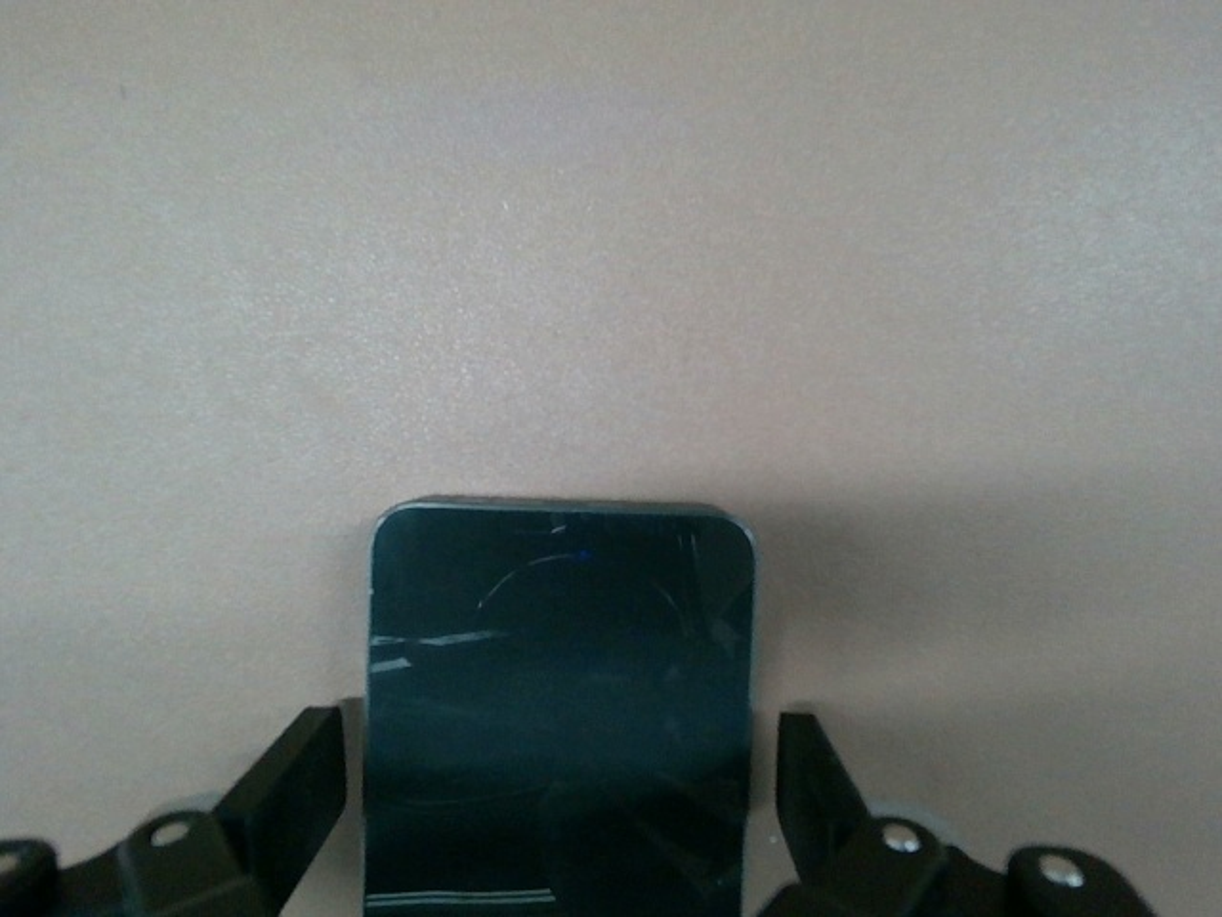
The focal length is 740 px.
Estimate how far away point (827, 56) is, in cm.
15.3
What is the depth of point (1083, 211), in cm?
15.3
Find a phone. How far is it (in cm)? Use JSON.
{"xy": [558, 698], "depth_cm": 14.1}
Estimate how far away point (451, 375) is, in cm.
15.3
